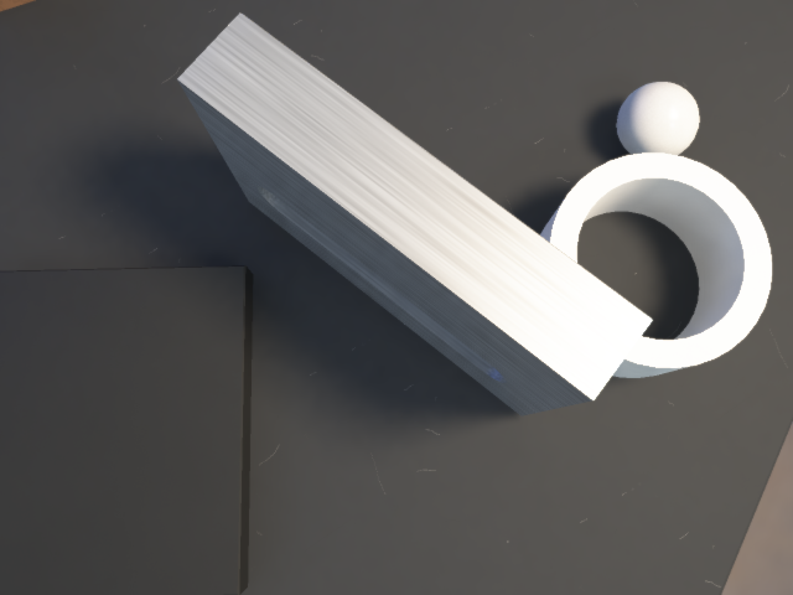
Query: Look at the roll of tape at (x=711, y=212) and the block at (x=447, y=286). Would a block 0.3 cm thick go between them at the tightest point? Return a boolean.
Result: True
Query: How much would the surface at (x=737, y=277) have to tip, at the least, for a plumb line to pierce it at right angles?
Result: 89°
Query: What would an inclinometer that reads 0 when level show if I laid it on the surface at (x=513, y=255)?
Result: 0°
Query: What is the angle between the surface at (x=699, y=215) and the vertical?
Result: 0°
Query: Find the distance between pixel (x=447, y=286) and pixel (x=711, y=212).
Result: 16.9 cm
